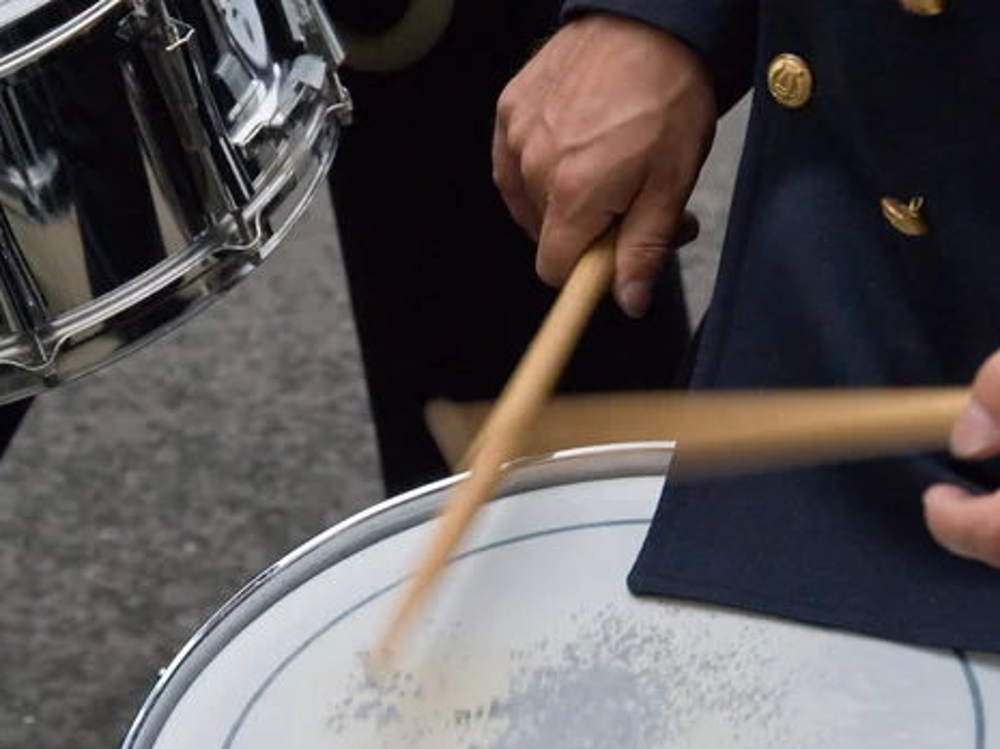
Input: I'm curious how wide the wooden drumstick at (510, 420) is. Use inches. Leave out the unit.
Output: 0.6
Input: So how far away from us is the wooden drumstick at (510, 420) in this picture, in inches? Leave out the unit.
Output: 41.0
